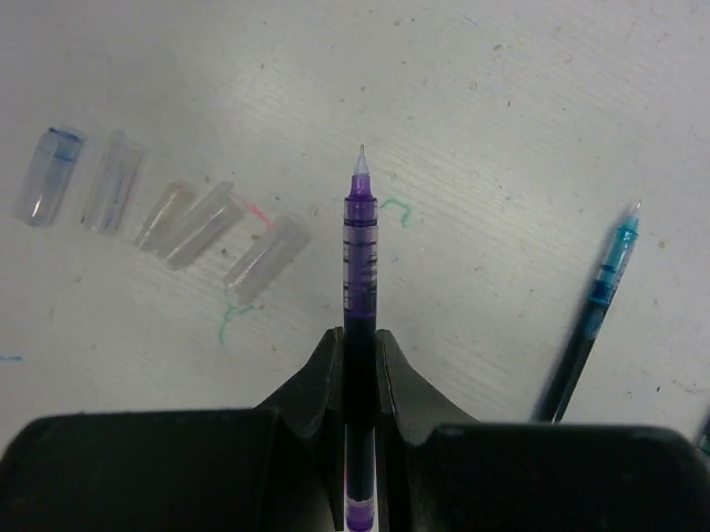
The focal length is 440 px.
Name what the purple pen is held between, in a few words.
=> The black gripper fingers
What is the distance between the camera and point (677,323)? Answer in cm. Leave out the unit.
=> 20.0
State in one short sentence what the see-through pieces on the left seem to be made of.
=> They seem to be made of clear plastic.
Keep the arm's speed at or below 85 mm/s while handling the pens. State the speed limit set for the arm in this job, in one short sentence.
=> The arm's speed limit is 85 mm/s.
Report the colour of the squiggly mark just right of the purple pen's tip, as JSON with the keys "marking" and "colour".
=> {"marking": "squiggle", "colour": "green"}
